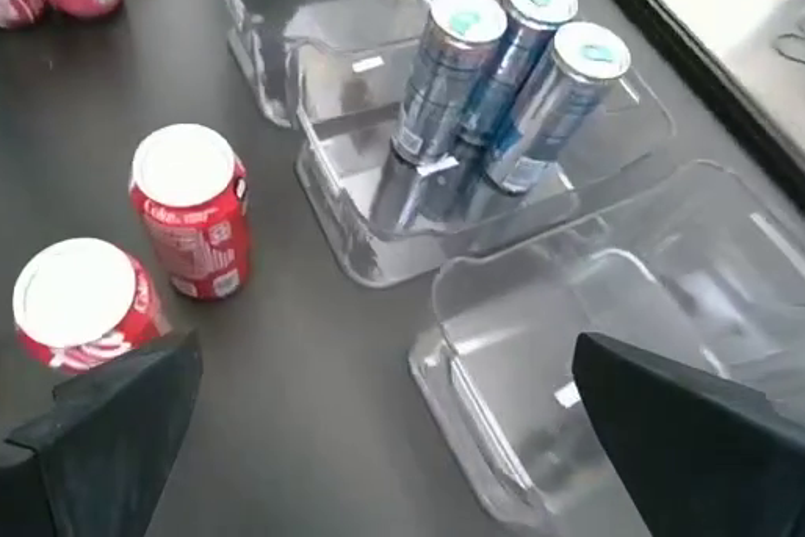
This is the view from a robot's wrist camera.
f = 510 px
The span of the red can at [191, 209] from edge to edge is 58 millimetres.
